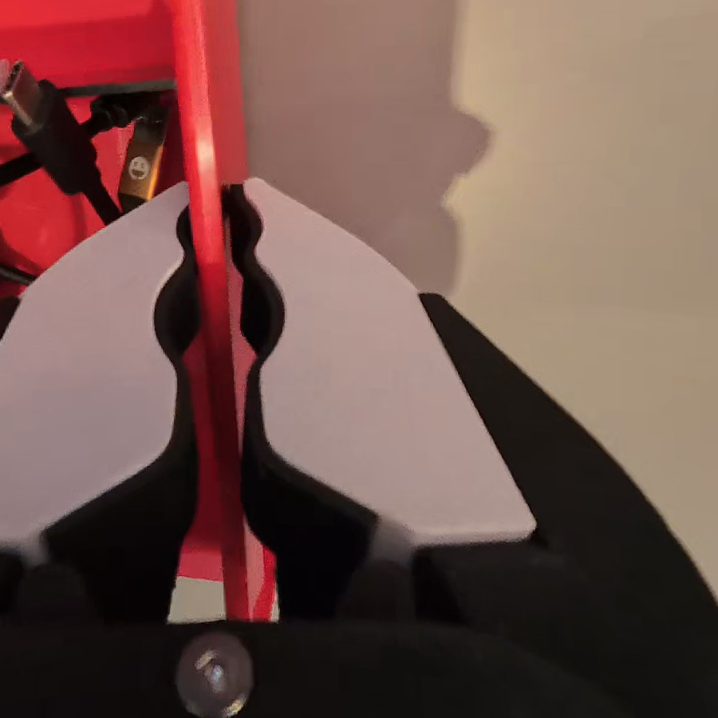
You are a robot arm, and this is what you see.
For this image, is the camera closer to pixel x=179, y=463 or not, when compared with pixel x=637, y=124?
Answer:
yep
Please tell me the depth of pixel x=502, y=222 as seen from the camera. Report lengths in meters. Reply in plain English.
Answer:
It's 0.203 m away.
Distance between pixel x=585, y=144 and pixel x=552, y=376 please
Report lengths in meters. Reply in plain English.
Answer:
Around 0.074 m.
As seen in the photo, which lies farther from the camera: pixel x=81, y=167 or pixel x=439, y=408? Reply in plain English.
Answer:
Pixel x=81, y=167 is more distant.
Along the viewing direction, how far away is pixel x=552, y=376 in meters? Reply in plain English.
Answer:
I'd say 0.227 m.
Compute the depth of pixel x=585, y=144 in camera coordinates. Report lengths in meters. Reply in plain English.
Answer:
Looks like 0.191 m.
